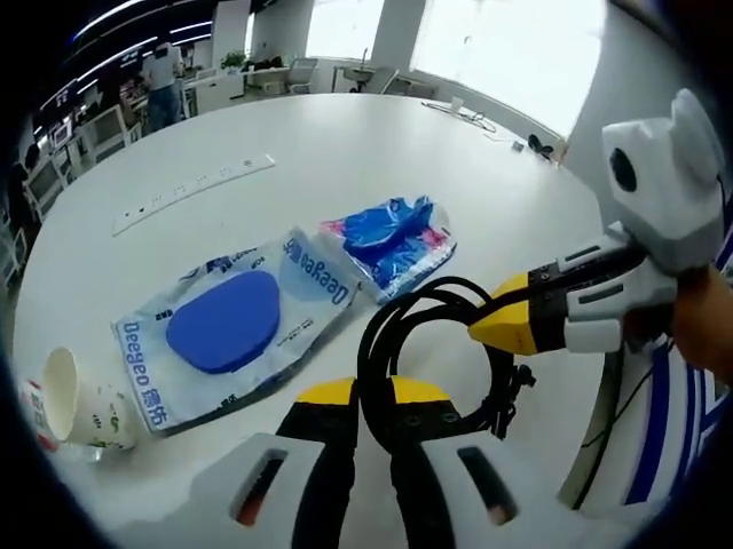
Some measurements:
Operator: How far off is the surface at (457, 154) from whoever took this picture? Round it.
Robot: 0.53 m
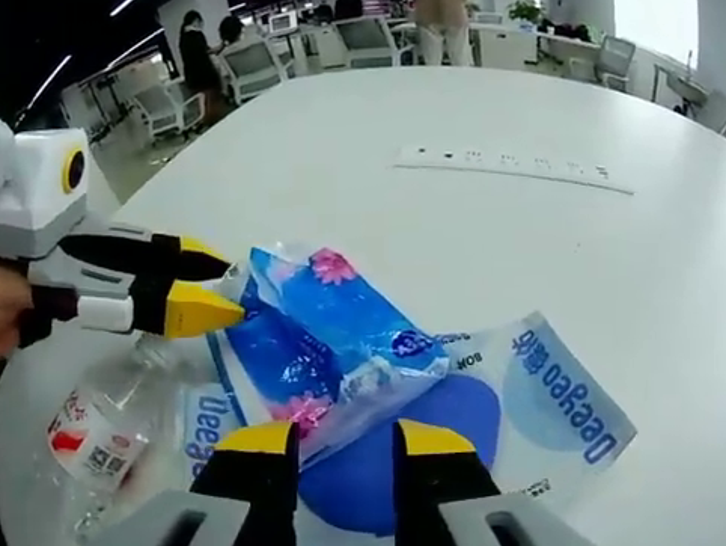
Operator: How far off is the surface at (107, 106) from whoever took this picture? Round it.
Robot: 3.52 m
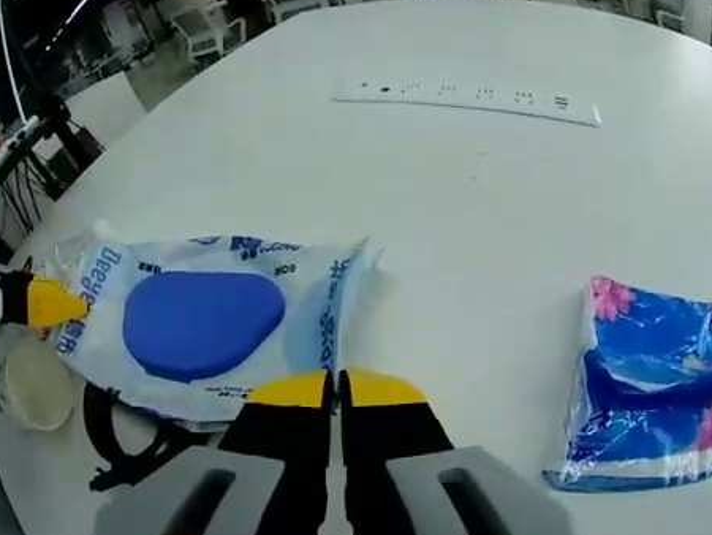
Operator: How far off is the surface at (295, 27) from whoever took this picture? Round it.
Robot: 0.68 m
